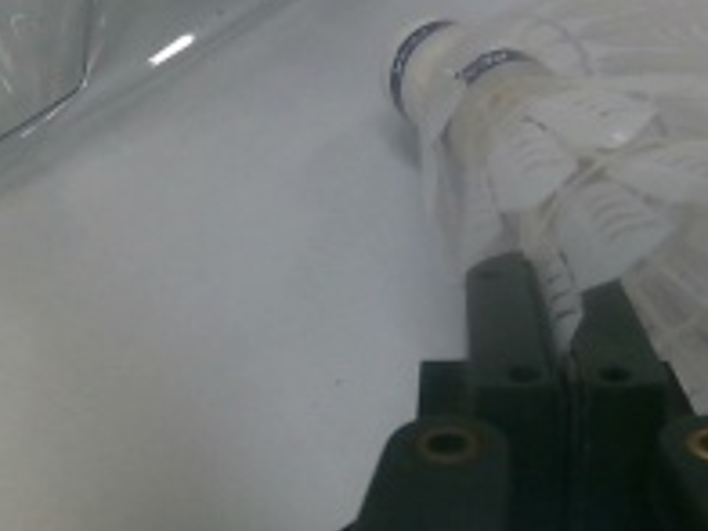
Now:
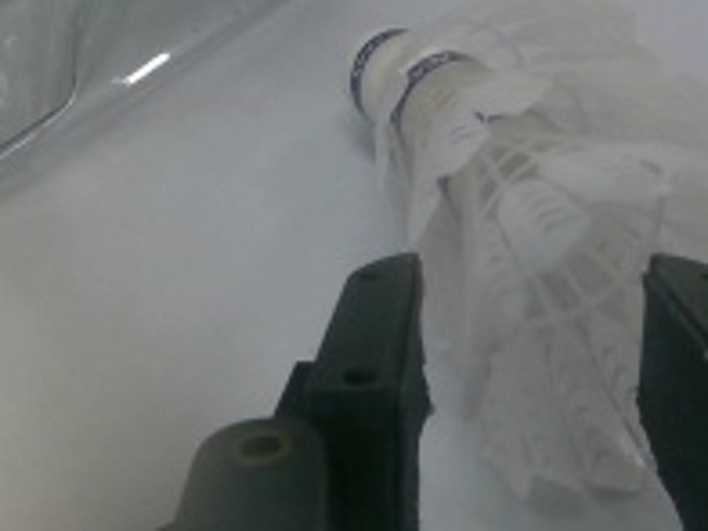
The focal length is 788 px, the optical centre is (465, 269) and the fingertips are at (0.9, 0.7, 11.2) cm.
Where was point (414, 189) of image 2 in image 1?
[465, 200]
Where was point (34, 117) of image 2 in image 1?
[43, 103]
